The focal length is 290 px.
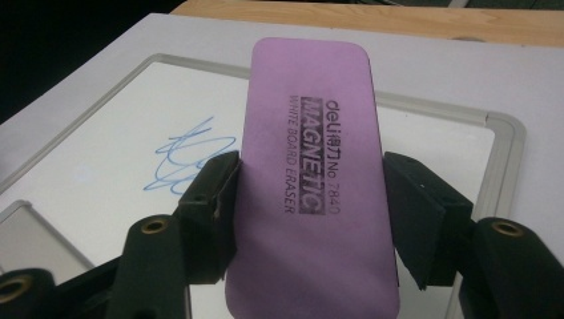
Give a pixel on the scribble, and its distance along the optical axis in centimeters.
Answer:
(189, 162), 27.3 centimeters

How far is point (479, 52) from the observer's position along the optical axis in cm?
27.9

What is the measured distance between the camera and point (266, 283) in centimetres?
7.5

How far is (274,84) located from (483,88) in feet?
0.782

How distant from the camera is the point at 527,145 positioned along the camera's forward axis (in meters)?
0.209

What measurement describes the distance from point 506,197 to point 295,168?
0.170 metres

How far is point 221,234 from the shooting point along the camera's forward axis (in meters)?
0.072

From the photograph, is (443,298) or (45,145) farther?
(45,145)

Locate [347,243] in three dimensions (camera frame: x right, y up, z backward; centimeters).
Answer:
(1.8, -2.3, -7.8)

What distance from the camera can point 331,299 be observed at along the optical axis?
7.3 cm

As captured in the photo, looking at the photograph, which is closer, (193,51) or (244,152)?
(244,152)

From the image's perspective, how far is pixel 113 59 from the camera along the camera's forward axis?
0.478 metres

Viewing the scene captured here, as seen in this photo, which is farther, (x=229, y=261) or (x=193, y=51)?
(x=193, y=51)

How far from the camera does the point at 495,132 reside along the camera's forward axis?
0.212 m

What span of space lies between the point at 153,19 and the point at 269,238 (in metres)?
0.593

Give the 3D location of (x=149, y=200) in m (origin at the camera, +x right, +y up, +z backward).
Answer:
(-0.118, -0.037, -0.259)

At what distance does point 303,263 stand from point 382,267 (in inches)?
0.82

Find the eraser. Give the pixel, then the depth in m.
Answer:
[309, 180], 0.084 m

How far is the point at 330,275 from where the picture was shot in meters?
0.075
